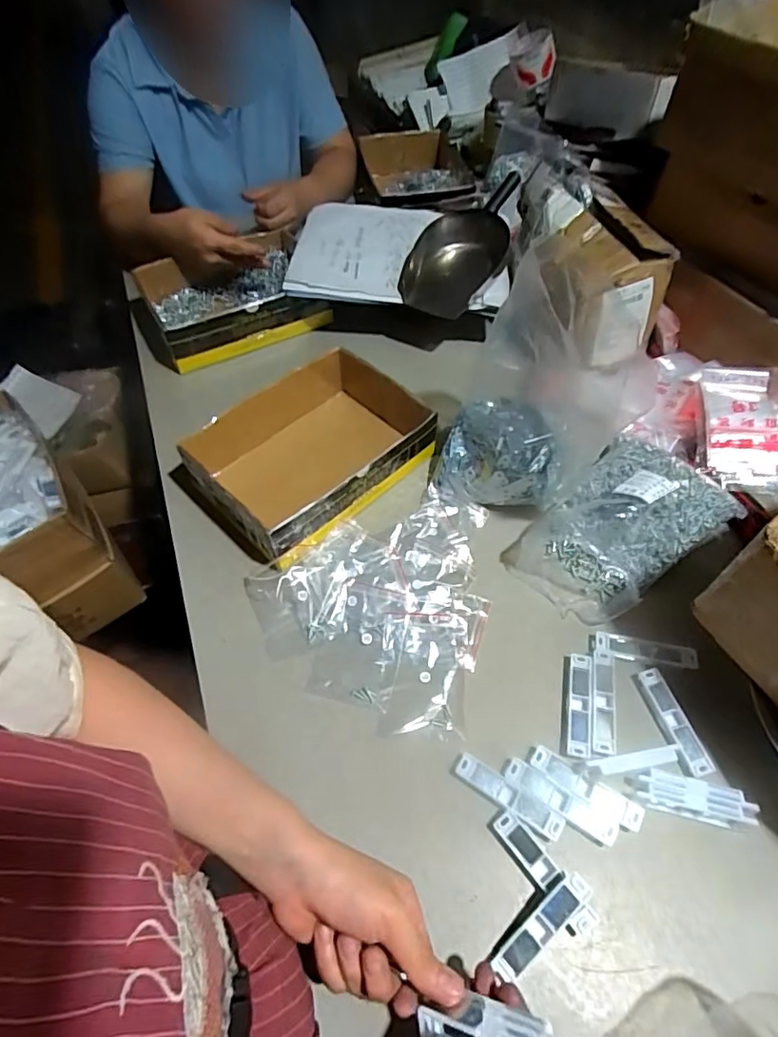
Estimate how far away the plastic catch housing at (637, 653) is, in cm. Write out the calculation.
Endpoints: (589, 641), (698, 662)
Actual size ≈ 11.0 cm
Size in the image = √((698 - 589)² + (662 - 641)²) = 111 px
Focal length ≈ 550 px
Distance from the camera = focal length × actual size / size in the image = 550 × 11.0 / 111 = 54.5 cm
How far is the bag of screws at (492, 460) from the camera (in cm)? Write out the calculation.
Endpoints: (439, 453), (553, 453)
Actual size ≈ 13.5 cm
Size in the image = 553 - 439 = 114 px
Distance from the camera = focal length × actual size / size in the image = 550 × 13.5 / 114 = 65.1 cm
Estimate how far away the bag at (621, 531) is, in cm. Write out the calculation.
Endpoints: (549, 600), (692, 466)
Actual size ≈ 20.9 cm
Size in the image = √((692 - 549)² + (600 - 466)²) = 196 px
Distance from the camera = focal length × actual size / size in the image = 550 × 20.9 / 196 = 58.6 cm
